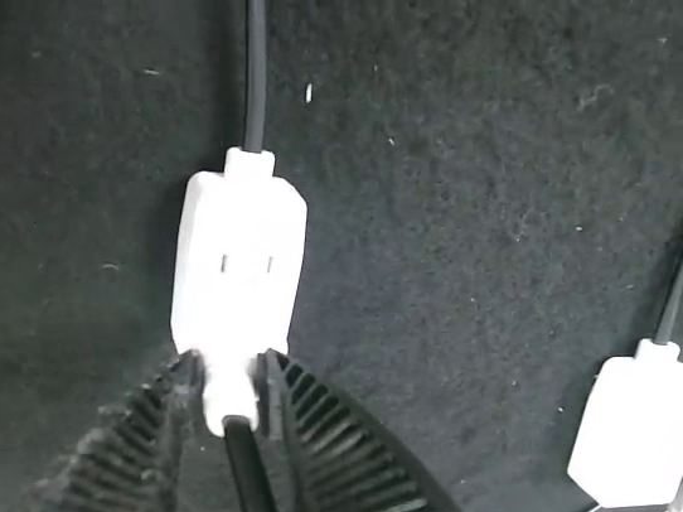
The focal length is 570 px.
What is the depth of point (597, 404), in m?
0.211
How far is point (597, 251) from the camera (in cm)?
17.8
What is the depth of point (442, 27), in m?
0.143
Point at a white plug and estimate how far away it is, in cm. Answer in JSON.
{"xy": [242, 230], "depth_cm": 14.2}
